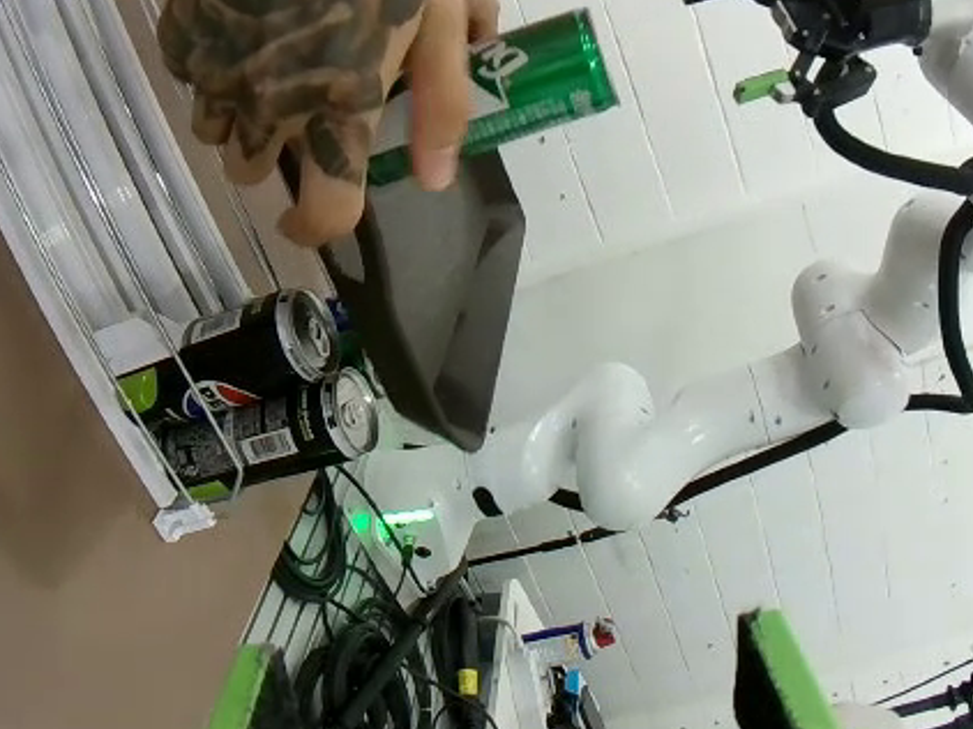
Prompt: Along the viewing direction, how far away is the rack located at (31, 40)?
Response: Looks like 43.9 cm.

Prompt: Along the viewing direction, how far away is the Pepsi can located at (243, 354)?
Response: Looks like 44.0 cm.

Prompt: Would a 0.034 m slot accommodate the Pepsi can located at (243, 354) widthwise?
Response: No.

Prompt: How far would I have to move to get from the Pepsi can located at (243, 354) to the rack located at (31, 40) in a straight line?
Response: Somewhere around 26.5 cm.

